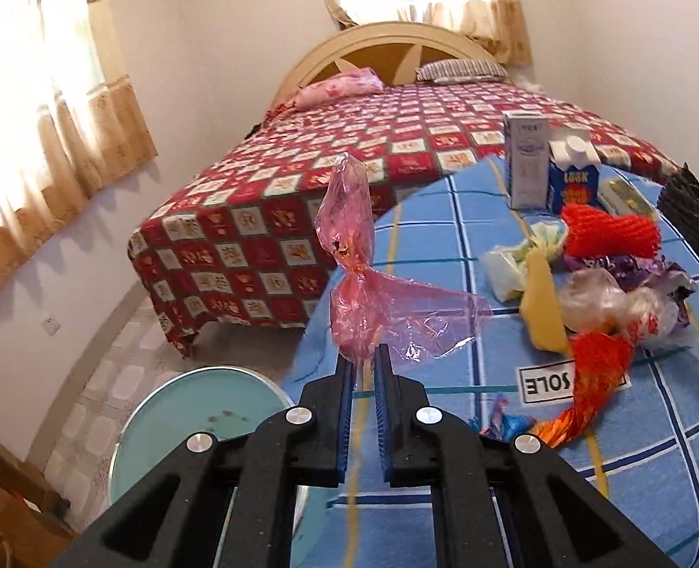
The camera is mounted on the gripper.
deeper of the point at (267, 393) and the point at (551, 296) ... the point at (267, 393)
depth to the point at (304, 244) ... 30 inches
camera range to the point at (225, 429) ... 13 inches
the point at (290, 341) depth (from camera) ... 45 inches
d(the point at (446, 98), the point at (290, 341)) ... 50 inches
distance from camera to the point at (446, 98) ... 50 inches
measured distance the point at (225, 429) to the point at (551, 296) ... 14 inches
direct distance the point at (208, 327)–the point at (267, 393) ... 46 inches
